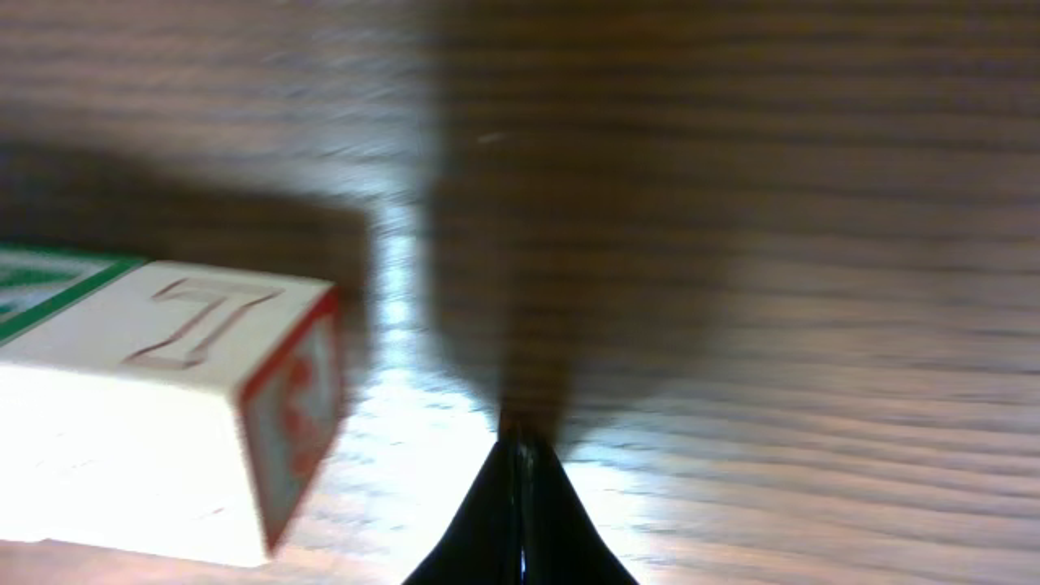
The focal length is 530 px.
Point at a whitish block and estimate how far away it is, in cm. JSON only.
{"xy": [171, 382], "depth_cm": 6.2}
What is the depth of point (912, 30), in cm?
6.0
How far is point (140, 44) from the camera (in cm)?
6.9
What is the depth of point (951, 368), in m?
0.08
